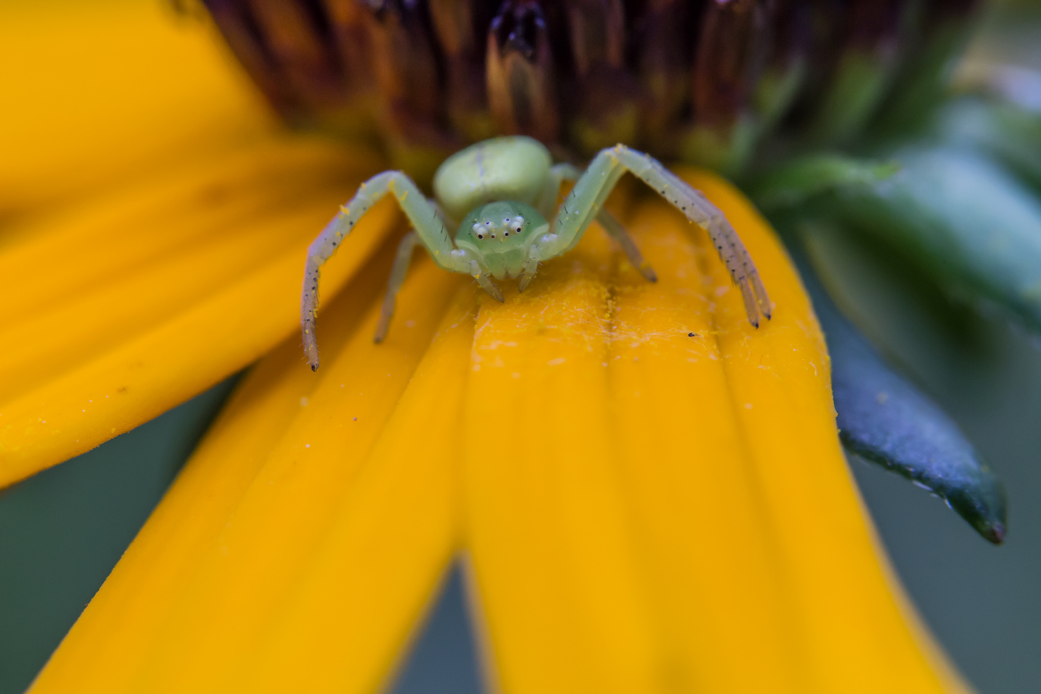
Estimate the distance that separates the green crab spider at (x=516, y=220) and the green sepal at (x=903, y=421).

1.3 cm

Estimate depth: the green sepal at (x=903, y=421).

3.3 cm

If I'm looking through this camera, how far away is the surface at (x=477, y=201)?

4.0 cm

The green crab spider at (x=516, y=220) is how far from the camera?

3.9 cm

